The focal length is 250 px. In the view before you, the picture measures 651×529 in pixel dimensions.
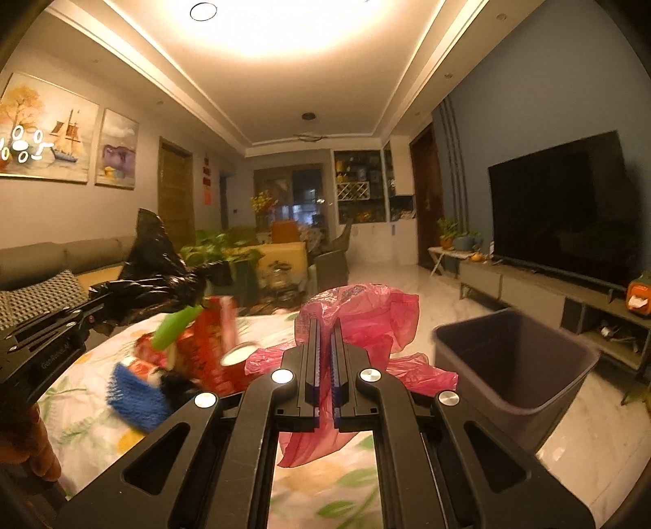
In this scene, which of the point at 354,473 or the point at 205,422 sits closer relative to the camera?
the point at 205,422

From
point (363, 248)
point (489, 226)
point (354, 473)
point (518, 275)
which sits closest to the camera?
point (354, 473)

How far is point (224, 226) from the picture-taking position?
486.5 cm

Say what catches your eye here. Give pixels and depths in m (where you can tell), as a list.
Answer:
- paper cup (238, 356): 0.279 m
- black bag (154, 264): 0.195 m
- pink plastic bag (366, 313): 0.137 m
- floral tablecloth (93, 431)
- grey trash bin (512, 366): 0.368 m

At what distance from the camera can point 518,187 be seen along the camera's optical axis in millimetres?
1479

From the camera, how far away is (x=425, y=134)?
137.04 inches

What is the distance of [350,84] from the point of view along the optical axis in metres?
2.679

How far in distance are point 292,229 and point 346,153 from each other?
2.608 metres

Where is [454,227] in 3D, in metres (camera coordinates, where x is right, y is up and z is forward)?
(1.557, 0.471, 2.759)

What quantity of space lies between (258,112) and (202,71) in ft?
4.732

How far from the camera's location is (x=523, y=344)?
35.4cm

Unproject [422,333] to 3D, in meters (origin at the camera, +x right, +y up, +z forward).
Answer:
(0.684, -0.475, 1.653)

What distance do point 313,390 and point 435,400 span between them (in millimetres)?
40

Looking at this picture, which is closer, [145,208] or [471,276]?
[471,276]

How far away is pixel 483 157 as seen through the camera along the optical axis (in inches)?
81.77

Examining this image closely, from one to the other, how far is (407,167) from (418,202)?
69.8cm

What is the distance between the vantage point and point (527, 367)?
0.331m

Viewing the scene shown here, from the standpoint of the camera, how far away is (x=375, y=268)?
13.994 ft
